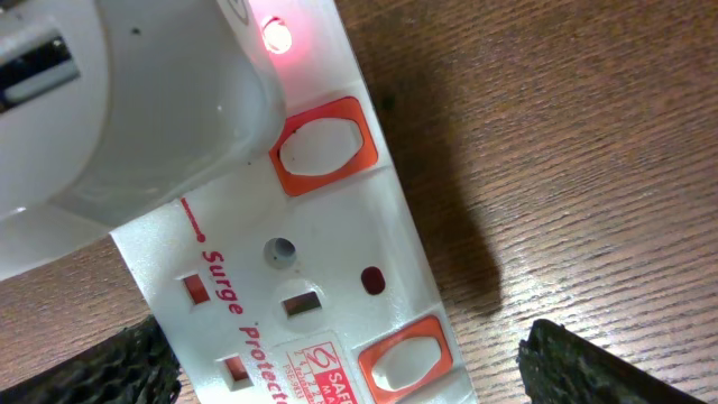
depth to point <190, 292>: 0.09 meters
point <429, 329> to point <577, 138> dist: 0.06 meters
more distant: point <577, 138> or point <125, 165>: point <577, 138>
deeper object, point <102, 45> vs point <429, 329>: point <429, 329>
depth at point <447, 341>: 0.09 meters
point <122, 242> camera depth: 0.08 meters
